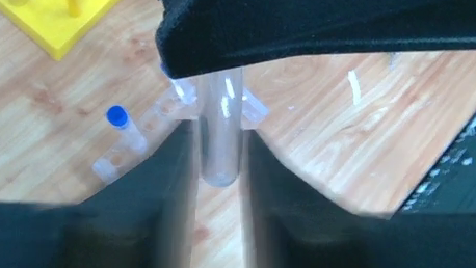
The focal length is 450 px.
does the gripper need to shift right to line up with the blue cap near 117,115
no

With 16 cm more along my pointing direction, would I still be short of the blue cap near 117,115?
no

